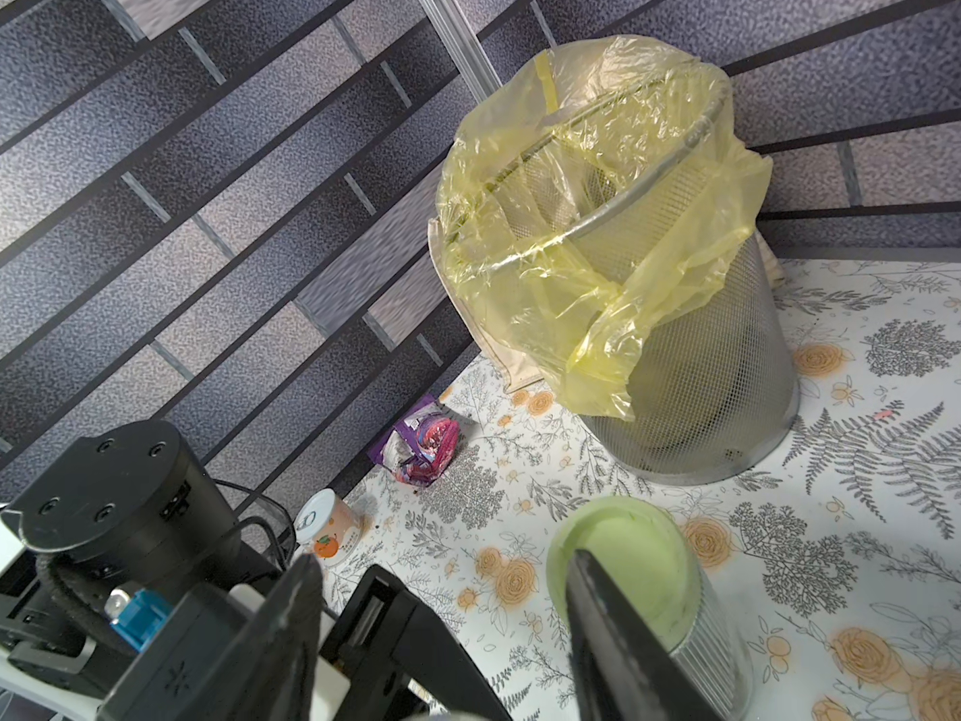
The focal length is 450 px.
### How far forward, along the gripper's axis, is the lidded jar at (653, 564) from the tips of the jaws? Tell me briefly.
Around 104mm forward.

